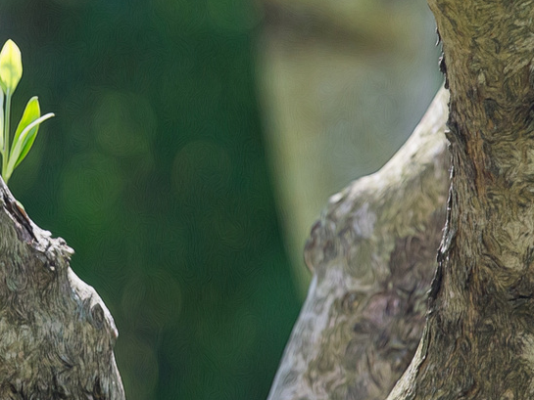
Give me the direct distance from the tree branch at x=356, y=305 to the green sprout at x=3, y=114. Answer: About 9.9 inches.
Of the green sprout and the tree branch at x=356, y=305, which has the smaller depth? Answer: Pretty sure it's the green sprout.
